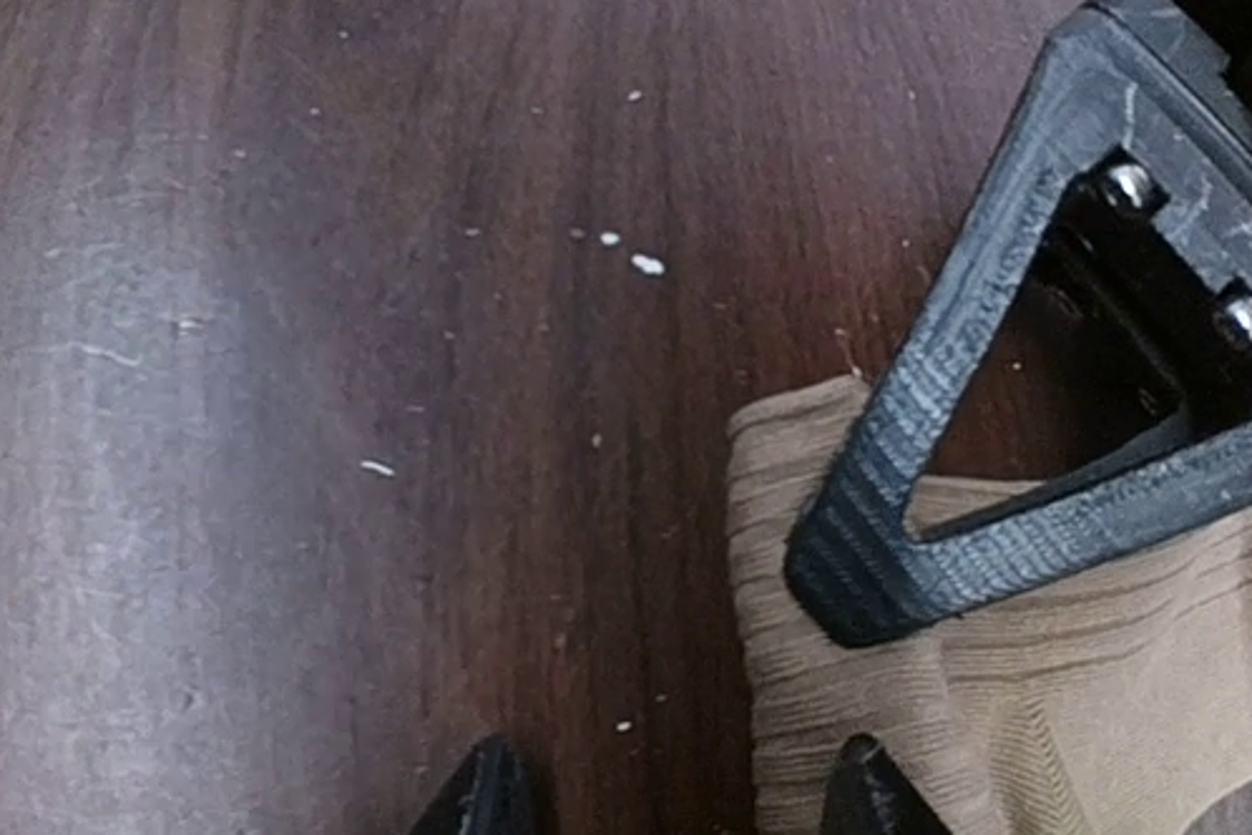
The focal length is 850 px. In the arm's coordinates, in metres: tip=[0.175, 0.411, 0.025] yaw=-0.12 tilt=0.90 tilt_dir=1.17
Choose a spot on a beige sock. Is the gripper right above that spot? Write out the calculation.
Beige sock: pixel (1072, 718)
Where the gripper would land: (643, 769)
Gap right in the picture ≈ 0.077 m
Gap up in the picture ≈ 0.000 m
Picture right, in the arm's axes = (cos(yaw), sin(yaw)) = (cos(-0.12), sin(-0.12)) = (0.993, -0.120)
Picture up, in the arm's axes = (-sin(yaw), cos(yaw)) = (0.120, 0.993)
Move = gap right × picture right + gap up × picture up = 0.077 × (0.993, -0.120) + 0.000 × (0.120, 0.993) = (0.076, -0.009) m
Target = tip + move = (0.175, 0.411) + (0.076, -0.009) = (0.251, 0.402) m
Length of the move = √(0.076² + (-0.009)²) = 0.077 m
Lined up (within 0.02 m)? 0.077 ≥ 0.02, so no
